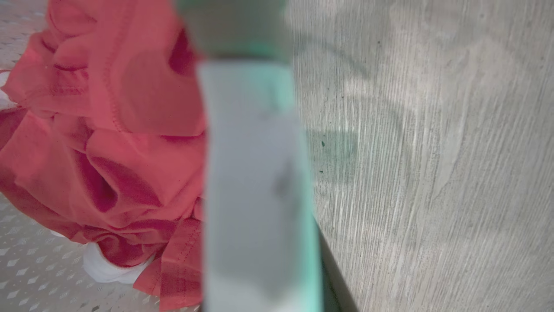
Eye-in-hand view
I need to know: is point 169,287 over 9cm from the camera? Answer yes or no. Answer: yes
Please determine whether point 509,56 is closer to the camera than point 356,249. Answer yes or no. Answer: yes
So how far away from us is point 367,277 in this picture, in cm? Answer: ~21.0cm
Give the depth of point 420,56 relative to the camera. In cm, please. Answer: ~15.4cm
